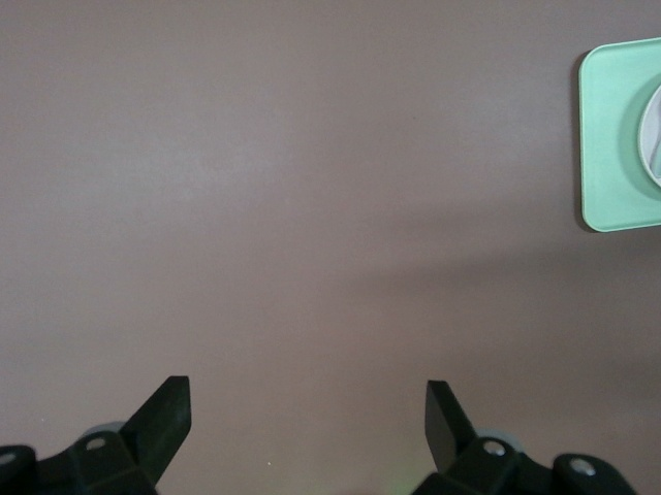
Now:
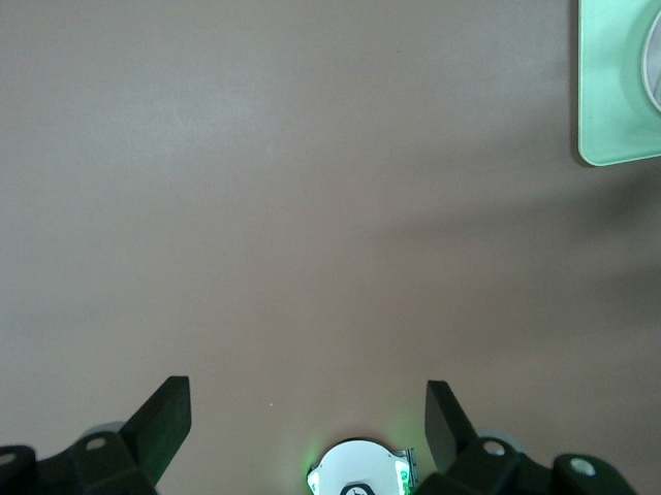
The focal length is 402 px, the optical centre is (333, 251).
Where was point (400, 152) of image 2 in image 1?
[413, 210]
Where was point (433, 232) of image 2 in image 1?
[442, 289]
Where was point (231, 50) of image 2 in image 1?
[257, 107]
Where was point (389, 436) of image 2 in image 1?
out of view
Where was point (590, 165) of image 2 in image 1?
[593, 230]
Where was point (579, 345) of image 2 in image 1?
[588, 410]
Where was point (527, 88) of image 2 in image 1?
[533, 156]
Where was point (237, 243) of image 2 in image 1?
[247, 292]
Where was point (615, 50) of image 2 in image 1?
[613, 127]
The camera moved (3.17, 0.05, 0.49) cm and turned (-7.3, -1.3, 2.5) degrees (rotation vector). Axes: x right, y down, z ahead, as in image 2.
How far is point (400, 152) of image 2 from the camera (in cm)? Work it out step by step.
Same point in image 1: (413, 210)
Lens distortion: small
Without the rotation = (413, 210) rotated by (7.3, 1.3, -2.5) degrees = (421, 153)
Shift in x = 421 - 400 = 21 px
Pixels from centre = 421 - 333 = 88 px
Depth = (focal length * move right - pixels from centre * move ahead) / shift = (402 * 3.17 - 88 * 0.49) / 21 = (1274.34 - 43.12) / 21 = 1231.22 / 21 = 58.6 cm
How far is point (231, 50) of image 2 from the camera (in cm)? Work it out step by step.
Same point in image 1: (257, 107)
Lens distortion: small
Without the rotation = (257, 107) rotated by (7.3, 1.3, -2.5) degrees = (255, 50)
Shift in x = 255 - 231 = 24 px
Pixels from centre = 255 - 333 = -78 px
Depth = (focal length * move right - pixels from centre * move ahead) / shift = (402 * 3.17 - (-78) * 0.49) / 24 = (1274.34 - (-38.22)) / 24 = 1312.56 / 24 = 54.7 cm
